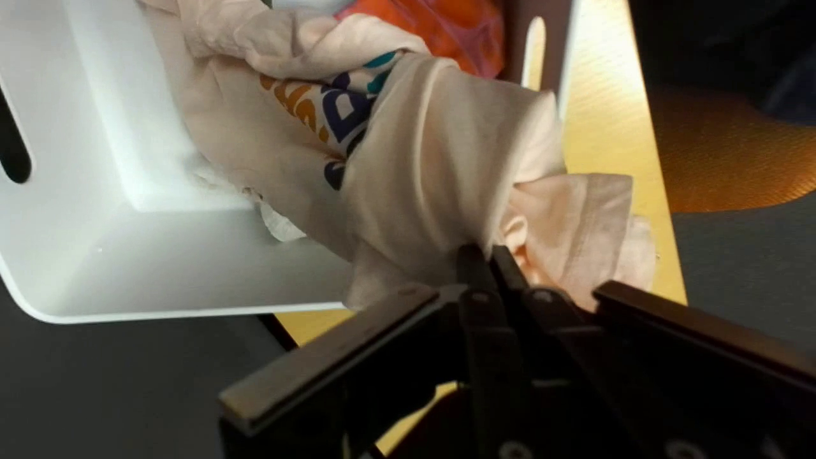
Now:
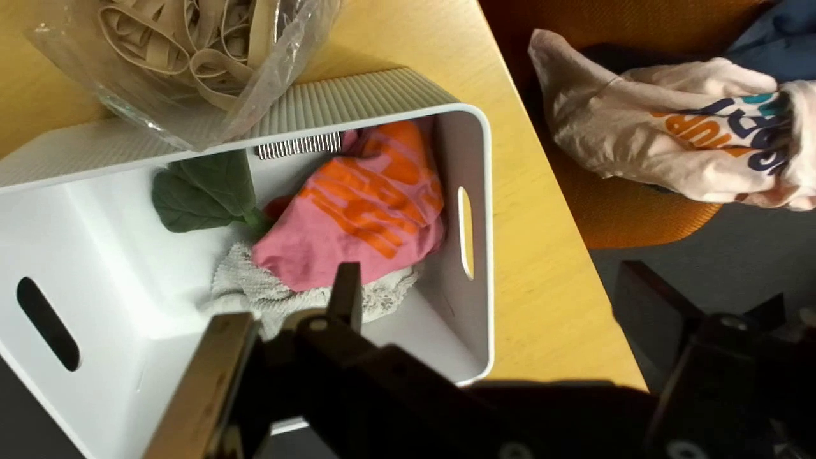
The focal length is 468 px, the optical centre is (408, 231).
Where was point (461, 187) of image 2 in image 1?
[536, 18]
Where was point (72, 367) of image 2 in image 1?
[20, 180]
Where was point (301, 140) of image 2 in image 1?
out of view
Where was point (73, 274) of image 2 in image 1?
[44, 80]
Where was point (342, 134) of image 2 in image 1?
out of view
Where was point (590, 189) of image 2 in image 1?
[677, 132]
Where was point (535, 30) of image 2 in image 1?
out of view
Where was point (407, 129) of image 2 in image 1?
out of view
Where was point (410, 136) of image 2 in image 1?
out of view
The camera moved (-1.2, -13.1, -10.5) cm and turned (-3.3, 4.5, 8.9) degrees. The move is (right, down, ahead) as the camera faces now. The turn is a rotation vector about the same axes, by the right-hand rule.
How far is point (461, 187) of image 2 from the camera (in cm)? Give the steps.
Same point in image 1: (536, 18)
Lens distortion: small
Without the rotation = (536, 18) rotated by (3.3, -4.5, -8.9) degrees = (464, -27)
Parallax in y = -27 - 187 = -214 px
Pixels from centre = -27 - 231 = -258 px
Depth = (focal length × move down - pixels from centre × move ahead) / parallax = (468 × (-13.1) - (-258) × (-10.5)) / (-214) = (-6130.8 - 2709) / (-214) = -8839.8 / (-214) = 41.3 cm
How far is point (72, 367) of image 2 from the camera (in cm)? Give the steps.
Same point in image 1: (20, 180)
Lens distortion: small
Without the rotation = (20, 180) rotated by (3.3, -4.5, -8.9) degrees = (-54, 216)
Parallax in y = 216 - 367 = -151 px
Pixels from centre = 216 - 231 = -15 px
Depth = (focal length × move down - pixels from centre × move ahead) / parallax = (468 × (-13.1) - (-15) × (-10.5)) / (-151) = (-6130.8 - 157.5) / (-151) = -6288.3 / (-151) = 41.6 cm
